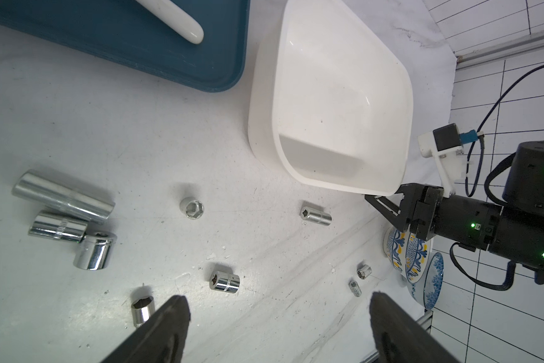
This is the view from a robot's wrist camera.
Q: Compared with the jaws, is the dark-blue tray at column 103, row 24 on the left or the right?
1: left
2: right
A: 1
Q: Estimate the vertical offset, in the gripper's frame, from the end-effector axis to the dark-blue tray.
1: down: 11.3 cm
2: up: 11.3 cm
A: 2
Q: Please tell me the depth of the dark-blue tray as seen from the camera.
1: 27.9 cm
2: 14.5 cm
3: 7.6 cm
4: 3.9 cm
A: 2
